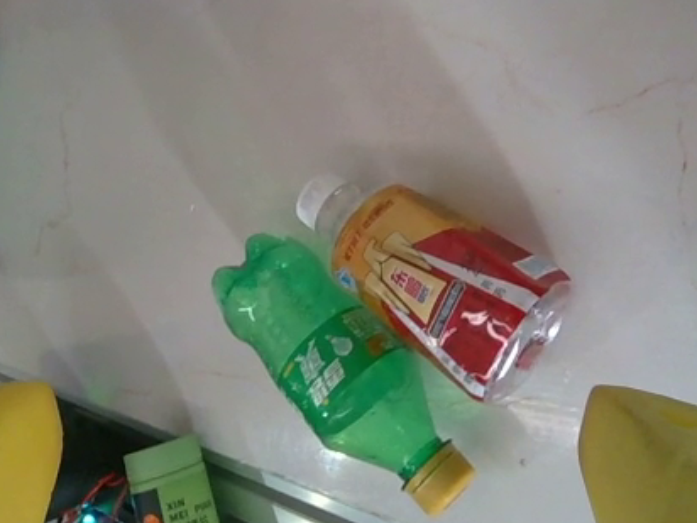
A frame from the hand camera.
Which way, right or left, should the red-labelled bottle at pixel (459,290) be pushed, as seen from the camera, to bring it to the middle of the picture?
left
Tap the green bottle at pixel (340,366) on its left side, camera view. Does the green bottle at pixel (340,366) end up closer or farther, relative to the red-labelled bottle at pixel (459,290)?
closer
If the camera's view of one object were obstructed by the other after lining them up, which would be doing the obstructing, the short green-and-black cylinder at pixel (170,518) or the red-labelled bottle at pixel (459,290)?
the red-labelled bottle
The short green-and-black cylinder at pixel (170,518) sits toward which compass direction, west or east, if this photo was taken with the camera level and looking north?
west
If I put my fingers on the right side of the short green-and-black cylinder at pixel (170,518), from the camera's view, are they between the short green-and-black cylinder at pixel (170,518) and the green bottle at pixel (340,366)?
yes
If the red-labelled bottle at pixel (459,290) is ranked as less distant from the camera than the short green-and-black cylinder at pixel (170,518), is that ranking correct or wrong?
correct
